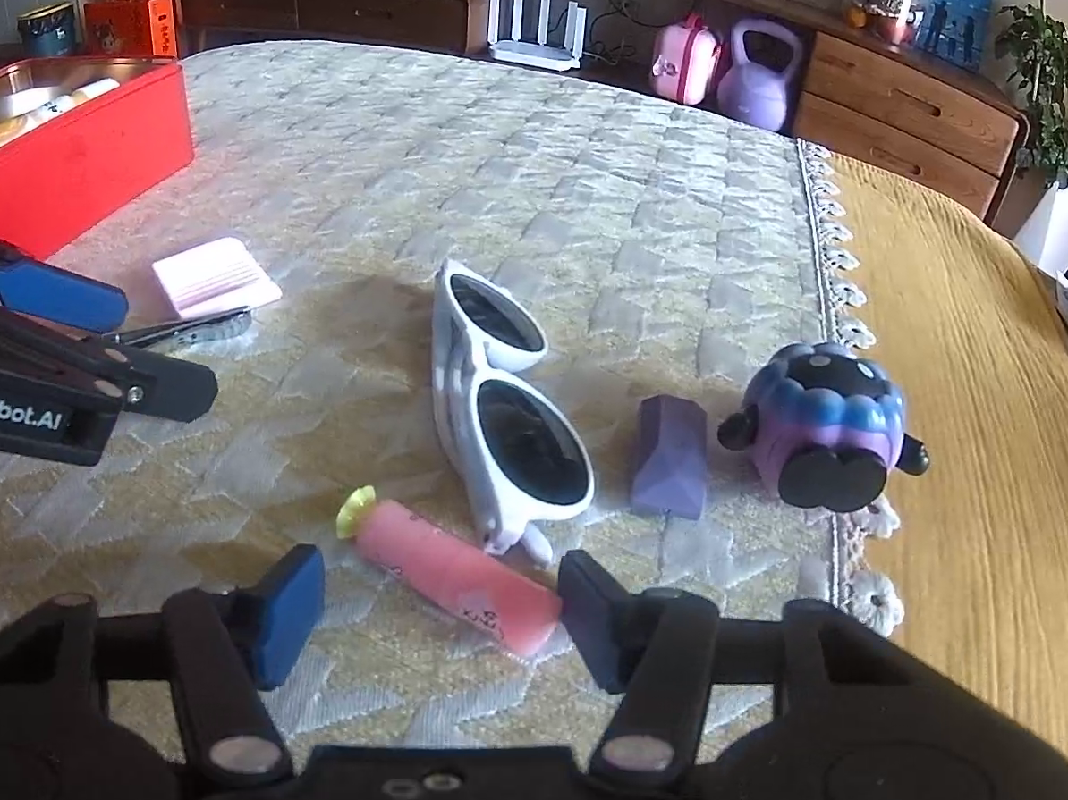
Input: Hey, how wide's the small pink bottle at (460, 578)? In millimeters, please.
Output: 16 millimeters
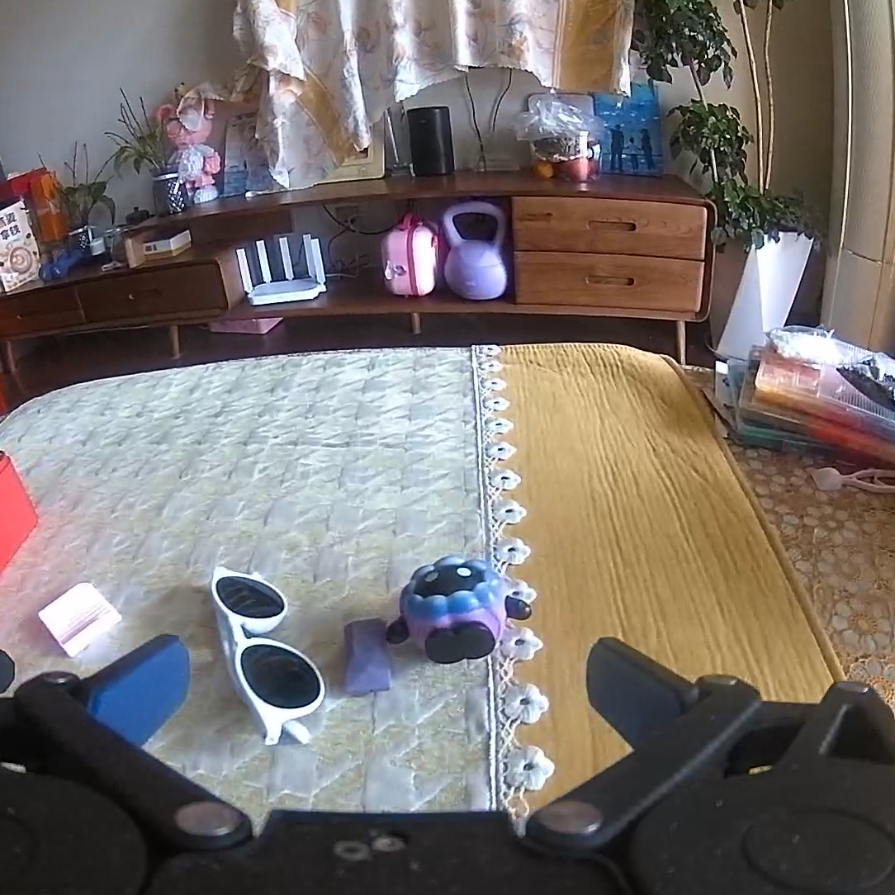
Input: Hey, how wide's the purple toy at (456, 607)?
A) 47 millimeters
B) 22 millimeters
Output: A)
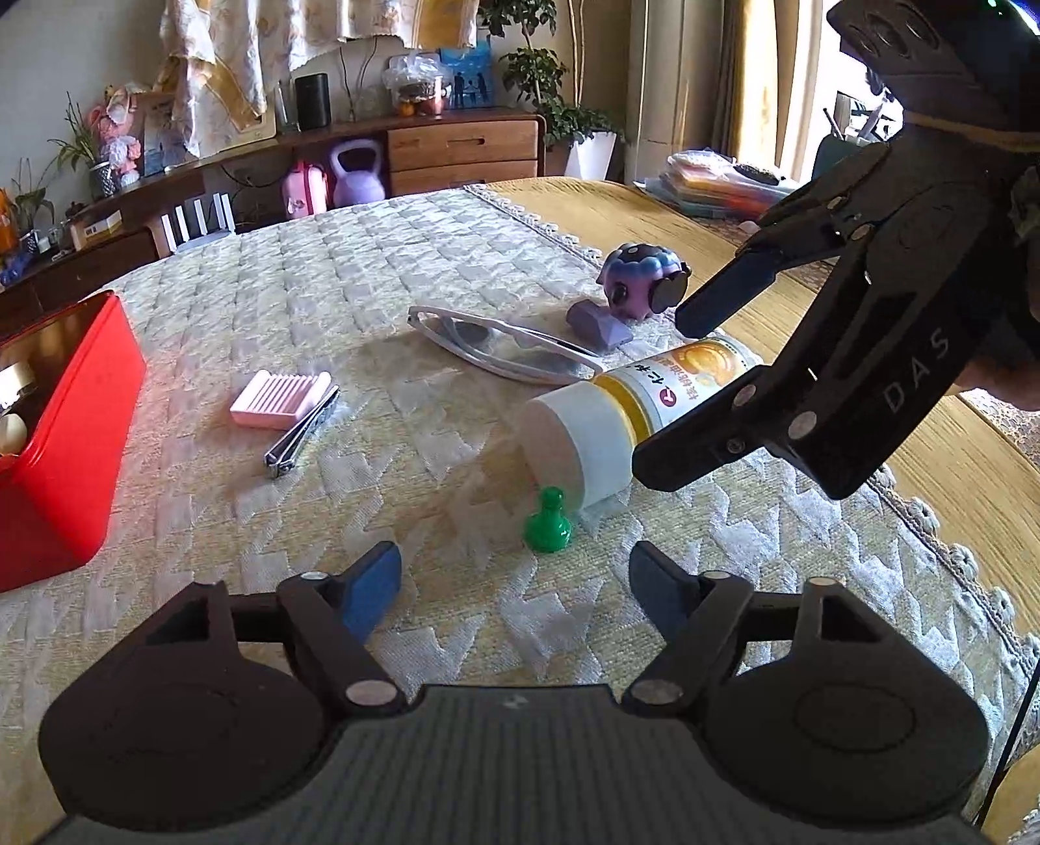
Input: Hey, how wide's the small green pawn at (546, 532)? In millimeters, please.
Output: 14 millimeters
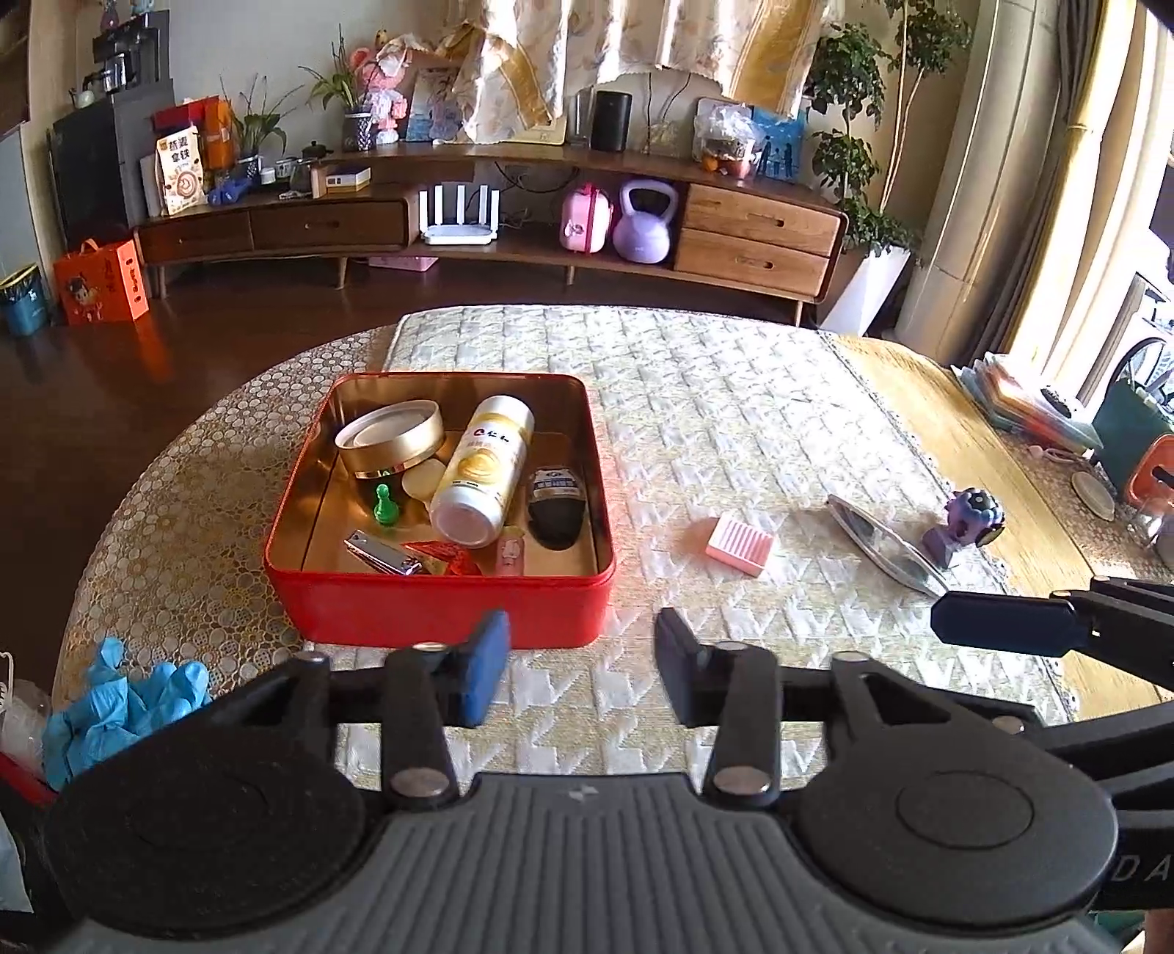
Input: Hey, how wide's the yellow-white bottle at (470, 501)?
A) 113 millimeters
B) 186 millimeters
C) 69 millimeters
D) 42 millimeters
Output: D)
